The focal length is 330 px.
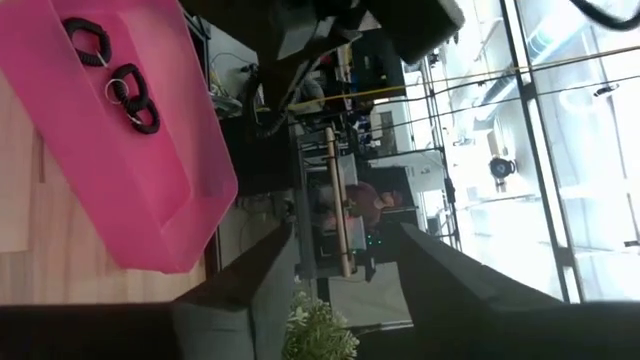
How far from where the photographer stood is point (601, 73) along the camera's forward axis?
2662mm

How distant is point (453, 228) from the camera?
374.9cm

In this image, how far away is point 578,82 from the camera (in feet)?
9.288

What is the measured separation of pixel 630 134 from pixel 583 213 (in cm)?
78.5

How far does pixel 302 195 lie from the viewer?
281.6 cm

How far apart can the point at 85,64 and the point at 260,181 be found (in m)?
2.269

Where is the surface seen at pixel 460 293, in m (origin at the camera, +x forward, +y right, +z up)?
(0.068, 0.030, -0.023)

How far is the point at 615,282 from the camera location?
8.950 feet

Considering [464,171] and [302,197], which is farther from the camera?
[464,171]

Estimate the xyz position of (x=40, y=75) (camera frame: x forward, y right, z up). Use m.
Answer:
(0.229, -0.197, 0.076)

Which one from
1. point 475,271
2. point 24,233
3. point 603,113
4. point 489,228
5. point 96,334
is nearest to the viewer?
point 96,334

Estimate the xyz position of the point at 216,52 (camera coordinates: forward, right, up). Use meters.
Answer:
(2.761, -0.864, 1.111)

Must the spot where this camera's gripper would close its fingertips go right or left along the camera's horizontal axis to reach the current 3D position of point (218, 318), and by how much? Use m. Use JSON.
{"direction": "left", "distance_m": 0.023}

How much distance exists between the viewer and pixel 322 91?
3321 millimetres

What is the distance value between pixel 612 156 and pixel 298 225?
8.820 ft

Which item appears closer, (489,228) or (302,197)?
(302,197)

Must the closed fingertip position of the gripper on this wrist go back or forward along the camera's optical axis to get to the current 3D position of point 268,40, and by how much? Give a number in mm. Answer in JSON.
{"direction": "forward", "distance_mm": 25}

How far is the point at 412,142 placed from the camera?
151.22 inches

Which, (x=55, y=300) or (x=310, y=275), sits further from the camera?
(x=310, y=275)

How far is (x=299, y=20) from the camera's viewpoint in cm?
13.7

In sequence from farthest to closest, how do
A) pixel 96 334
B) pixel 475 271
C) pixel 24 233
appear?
1. pixel 24 233
2. pixel 475 271
3. pixel 96 334

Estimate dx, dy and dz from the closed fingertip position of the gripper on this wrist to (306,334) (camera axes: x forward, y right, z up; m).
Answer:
(0.187, -0.021, -0.121)

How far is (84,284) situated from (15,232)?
0.241 feet

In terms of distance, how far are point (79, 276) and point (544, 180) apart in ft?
9.819

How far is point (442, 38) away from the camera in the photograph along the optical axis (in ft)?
0.570

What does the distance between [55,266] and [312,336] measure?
22.0 cm

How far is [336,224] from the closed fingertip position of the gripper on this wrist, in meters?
2.691
